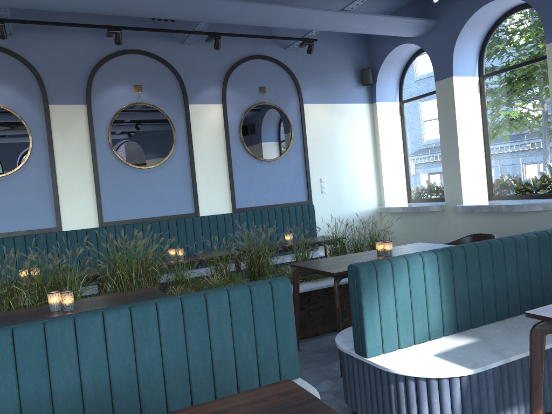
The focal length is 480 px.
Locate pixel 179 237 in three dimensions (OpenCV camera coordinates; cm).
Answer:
(-128, 40, 633)

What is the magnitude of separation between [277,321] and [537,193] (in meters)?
4.87

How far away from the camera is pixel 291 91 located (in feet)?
23.5

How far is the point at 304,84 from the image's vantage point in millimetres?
7277

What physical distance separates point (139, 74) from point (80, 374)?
500 cm

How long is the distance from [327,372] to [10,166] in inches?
171

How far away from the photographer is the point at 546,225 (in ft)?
17.4

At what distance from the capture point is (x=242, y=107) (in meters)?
6.83

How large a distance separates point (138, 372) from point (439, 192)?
6.23 meters

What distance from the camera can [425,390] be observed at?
2313 millimetres

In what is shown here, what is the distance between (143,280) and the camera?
431 centimetres

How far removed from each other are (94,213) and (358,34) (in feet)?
16.1

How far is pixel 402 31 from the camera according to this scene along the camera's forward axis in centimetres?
645

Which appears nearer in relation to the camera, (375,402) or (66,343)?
(66,343)

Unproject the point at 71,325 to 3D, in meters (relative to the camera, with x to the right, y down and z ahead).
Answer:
(-0.82, 0.48, 1.91)

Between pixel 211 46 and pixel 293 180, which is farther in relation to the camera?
pixel 293 180

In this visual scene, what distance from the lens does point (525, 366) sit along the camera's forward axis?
246cm

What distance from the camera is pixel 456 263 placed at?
282 centimetres

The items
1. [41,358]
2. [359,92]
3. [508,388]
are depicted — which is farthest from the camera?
[359,92]

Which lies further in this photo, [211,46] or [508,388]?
[211,46]

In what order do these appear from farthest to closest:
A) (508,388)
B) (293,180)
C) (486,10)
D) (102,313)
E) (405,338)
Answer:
1. (293,180)
2. (486,10)
3. (405,338)
4. (508,388)
5. (102,313)

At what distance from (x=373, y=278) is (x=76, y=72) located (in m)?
4.91

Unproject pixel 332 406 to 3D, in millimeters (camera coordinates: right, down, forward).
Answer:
(355, 1257, 3016)
